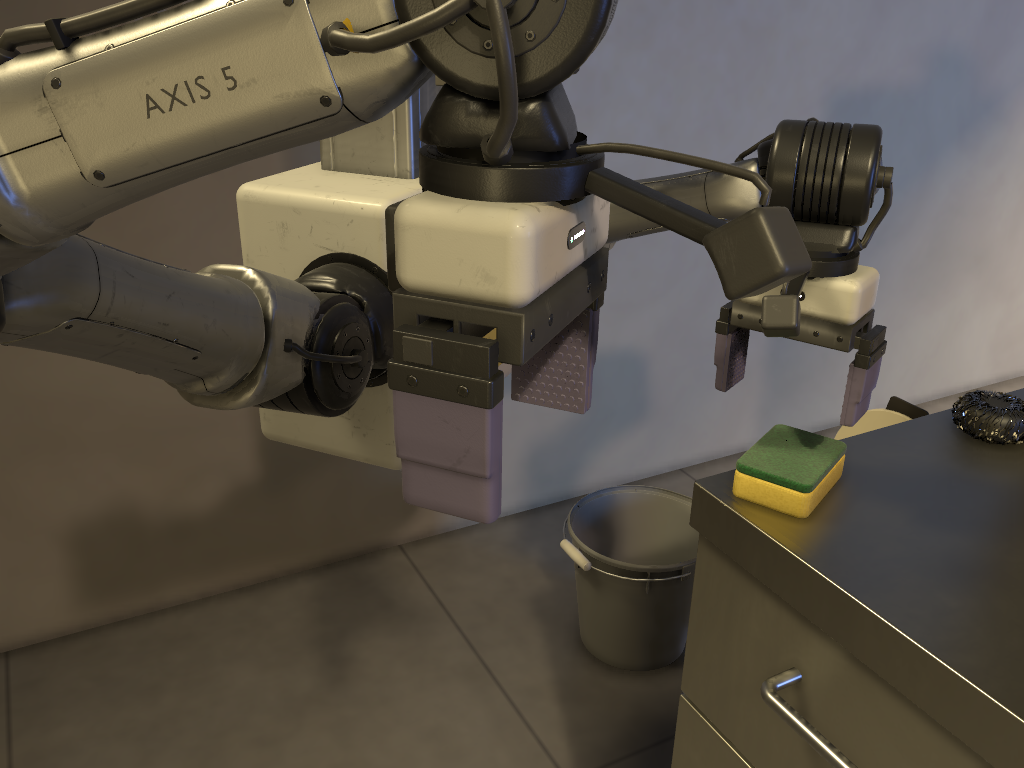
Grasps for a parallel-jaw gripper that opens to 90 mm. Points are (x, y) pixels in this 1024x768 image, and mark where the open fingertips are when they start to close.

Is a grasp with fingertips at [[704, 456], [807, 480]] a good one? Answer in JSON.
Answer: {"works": false, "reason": "finger_hits_object"}

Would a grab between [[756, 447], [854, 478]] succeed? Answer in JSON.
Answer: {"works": true}

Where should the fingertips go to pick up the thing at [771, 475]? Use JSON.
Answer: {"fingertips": [[733, 467], [835, 503]]}

